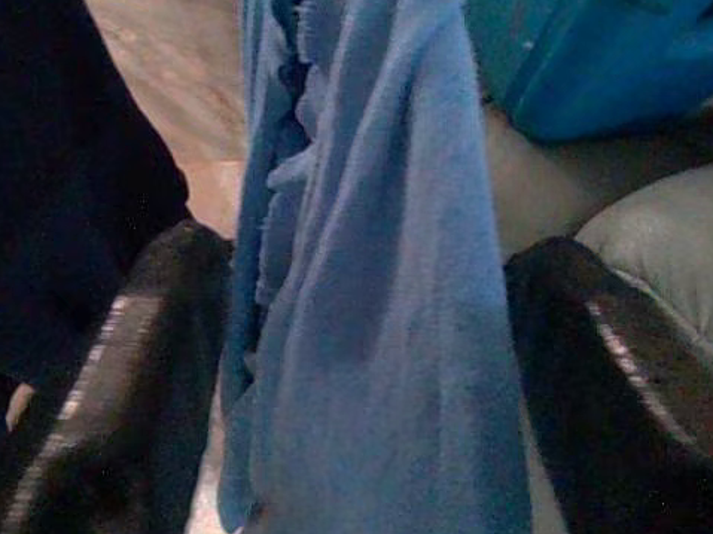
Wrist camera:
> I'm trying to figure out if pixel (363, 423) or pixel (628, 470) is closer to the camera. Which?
pixel (628, 470)
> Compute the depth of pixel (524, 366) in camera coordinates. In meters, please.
0.094
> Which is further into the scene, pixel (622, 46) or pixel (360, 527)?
pixel (622, 46)
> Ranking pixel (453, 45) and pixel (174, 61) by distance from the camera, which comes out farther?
pixel (174, 61)
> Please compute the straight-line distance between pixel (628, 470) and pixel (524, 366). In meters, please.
0.027
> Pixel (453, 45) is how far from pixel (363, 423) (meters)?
0.062
